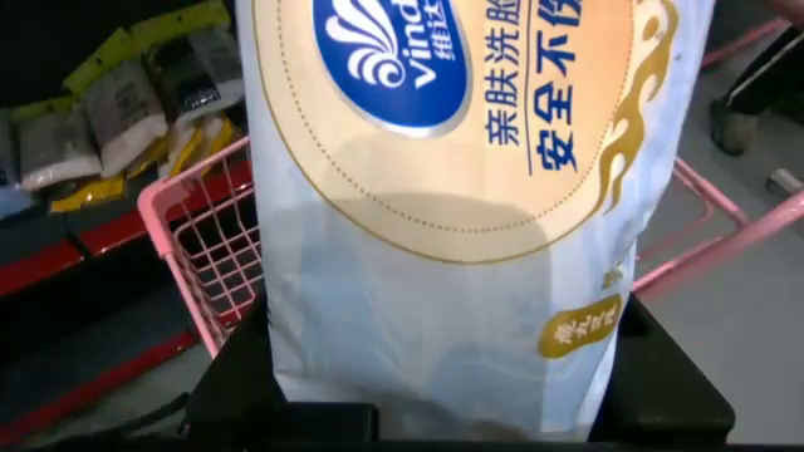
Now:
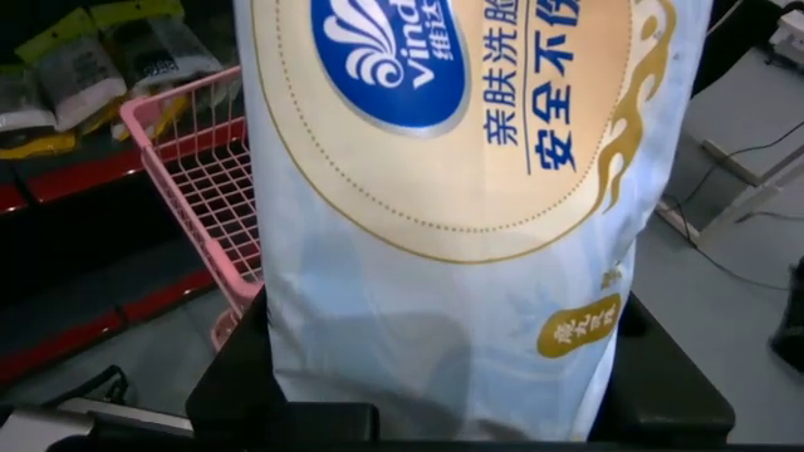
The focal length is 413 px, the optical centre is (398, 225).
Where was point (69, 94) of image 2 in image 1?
[112, 137]
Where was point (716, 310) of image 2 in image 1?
out of view
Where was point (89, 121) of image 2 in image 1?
[135, 164]
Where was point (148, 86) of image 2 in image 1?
[191, 119]
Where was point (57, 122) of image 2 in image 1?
[102, 168]
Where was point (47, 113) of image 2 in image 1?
[93, 159]
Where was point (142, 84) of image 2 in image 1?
[184, 120]
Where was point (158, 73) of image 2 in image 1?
[200, 105]
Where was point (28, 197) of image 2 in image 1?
[82, 250]
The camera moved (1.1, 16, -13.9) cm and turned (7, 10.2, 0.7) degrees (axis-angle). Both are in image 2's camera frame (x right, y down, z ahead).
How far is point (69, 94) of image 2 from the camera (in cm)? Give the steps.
Same point in image 1: (112, 137)
Lens distortion: small
Corrected for the turn = (112, 137) rotated by (-7, -10.2, -0.7) degrees = (-7, 184)
Parallax in y = 184 - 94 = 90 px
Pixels from centre = 184 - 225 = -41 px
Depth = (focal length * move down - pixels from centre * move ahead) / parallax = (413 * 16 - (-41) * (-13.9)) / 90 = (6608 - 569.9) / 90 = 6038.1 / 90 = 67.1 cm
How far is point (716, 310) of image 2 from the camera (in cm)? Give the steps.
Same point in image 1: out of view, so can't triangulate
Depth: about 143.4 cm
